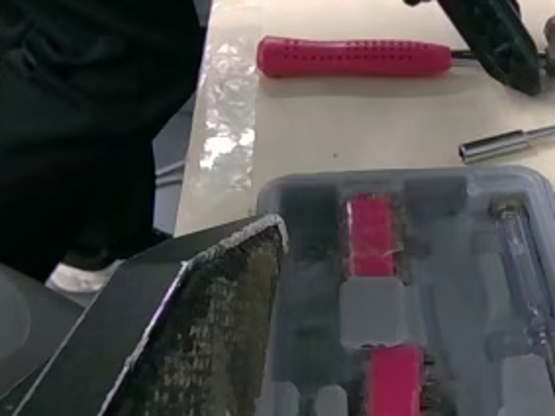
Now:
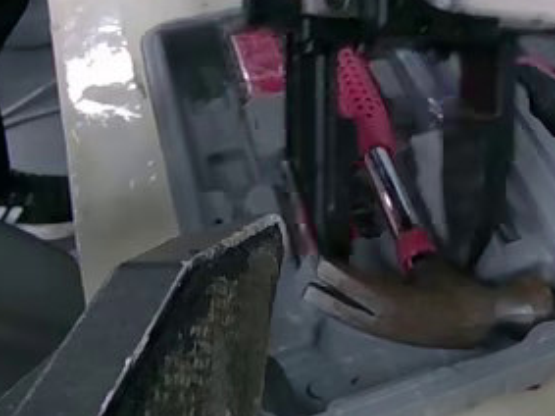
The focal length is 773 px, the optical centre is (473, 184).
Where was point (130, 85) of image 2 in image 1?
hidden
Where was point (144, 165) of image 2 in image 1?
hidden
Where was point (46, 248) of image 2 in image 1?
hidden
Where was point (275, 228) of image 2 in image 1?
on the gripper
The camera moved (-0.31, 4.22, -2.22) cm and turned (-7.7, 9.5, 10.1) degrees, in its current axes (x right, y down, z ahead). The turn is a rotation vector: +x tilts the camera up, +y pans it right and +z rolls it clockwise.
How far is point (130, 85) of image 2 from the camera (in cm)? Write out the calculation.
In image 1: hidden, so can't triangulate
Estimated depth ≈ 33.1 cm
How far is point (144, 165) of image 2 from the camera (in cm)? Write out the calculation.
In image 1: hidden, so can't triangulate
Estimated depth ≈ 29.8 cm
